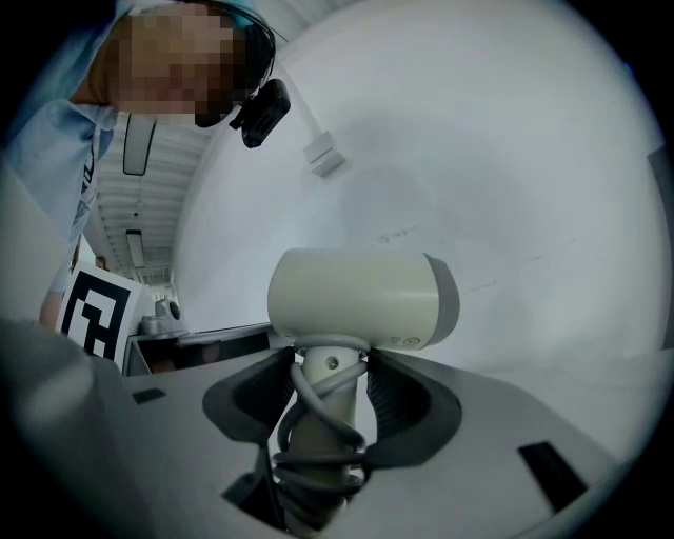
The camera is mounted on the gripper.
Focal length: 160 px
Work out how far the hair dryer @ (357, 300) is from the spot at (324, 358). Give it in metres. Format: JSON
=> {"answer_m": 0.040}
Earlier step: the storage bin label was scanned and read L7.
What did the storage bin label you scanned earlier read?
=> The storage bin label read L7.
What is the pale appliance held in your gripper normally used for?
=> It is normally used for drying hair.
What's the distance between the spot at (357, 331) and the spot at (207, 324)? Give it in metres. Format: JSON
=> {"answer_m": 1.434}
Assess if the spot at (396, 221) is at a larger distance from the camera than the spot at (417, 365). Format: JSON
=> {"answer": true}
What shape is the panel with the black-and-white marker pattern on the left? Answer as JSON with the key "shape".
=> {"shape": "square"}
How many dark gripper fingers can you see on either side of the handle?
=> You can see two dark gripper fingers.
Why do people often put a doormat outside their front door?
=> People put it there so that shoes can be wiped clean before going inside.
